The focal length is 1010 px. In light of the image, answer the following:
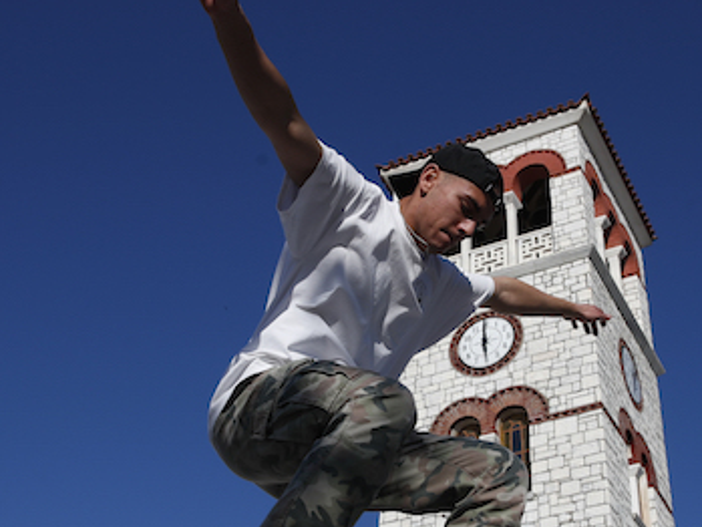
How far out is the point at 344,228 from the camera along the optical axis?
3115 mm

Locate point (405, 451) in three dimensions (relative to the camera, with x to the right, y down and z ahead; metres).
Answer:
(0.17, 0.59, 3.12)

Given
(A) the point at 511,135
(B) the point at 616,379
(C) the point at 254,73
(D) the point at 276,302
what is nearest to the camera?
(C) the point at 254,73

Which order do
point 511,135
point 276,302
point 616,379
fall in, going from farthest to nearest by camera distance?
point 511,135
point 616,379
point 276,302

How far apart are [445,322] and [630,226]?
1990 cm

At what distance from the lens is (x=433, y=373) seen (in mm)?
17942

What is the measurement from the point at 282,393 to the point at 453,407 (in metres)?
14.5

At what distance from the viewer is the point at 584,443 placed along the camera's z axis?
15543mm

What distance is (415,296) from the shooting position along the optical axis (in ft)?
10.9

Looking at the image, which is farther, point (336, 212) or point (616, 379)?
point (616, 379)

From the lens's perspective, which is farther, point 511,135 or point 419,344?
point 511,135

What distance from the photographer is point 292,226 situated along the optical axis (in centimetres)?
310

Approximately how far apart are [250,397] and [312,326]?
11.8 inches

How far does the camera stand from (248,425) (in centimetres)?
293

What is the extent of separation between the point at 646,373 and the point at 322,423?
18191 mm

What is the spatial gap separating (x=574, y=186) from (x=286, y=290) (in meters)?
16.8

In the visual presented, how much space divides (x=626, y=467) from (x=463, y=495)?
14333 millimetres

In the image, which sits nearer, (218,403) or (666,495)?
(218,403)

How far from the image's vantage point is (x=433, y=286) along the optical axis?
3.42 m

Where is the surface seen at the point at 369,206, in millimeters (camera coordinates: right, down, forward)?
(58, -178, 3176)

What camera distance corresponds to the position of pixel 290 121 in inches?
113

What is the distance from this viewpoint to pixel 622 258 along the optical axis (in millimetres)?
21448

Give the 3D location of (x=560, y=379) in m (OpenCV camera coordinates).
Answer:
(3.50, 1.93, 16.54)
